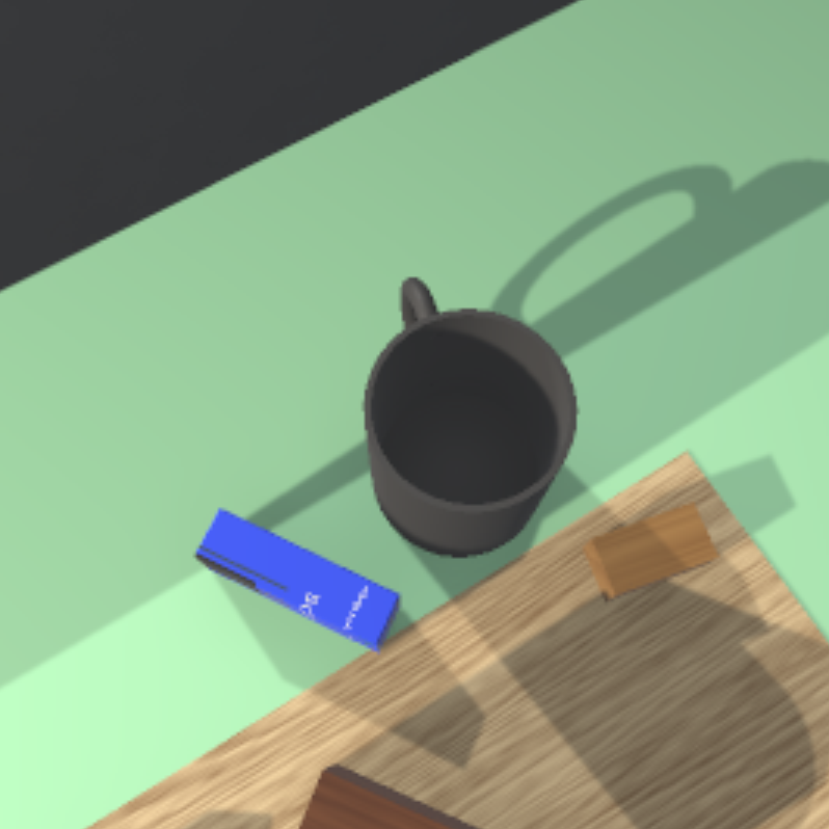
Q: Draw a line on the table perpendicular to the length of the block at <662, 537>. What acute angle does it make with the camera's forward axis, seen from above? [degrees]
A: 20
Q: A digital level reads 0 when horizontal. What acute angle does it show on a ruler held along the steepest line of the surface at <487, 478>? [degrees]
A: 0
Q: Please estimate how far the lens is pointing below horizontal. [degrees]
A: 72
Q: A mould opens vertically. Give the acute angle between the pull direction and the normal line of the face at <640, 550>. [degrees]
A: 0
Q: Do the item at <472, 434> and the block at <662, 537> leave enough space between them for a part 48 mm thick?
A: no
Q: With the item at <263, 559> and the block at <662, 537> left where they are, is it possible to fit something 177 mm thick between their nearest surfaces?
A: no
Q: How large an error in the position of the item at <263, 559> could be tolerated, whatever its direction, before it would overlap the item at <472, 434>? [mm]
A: 29
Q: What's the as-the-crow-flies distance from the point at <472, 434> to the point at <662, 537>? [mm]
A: 105
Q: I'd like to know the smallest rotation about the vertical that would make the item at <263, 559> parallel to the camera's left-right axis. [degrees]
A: 25
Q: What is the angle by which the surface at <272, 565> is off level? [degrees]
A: 0
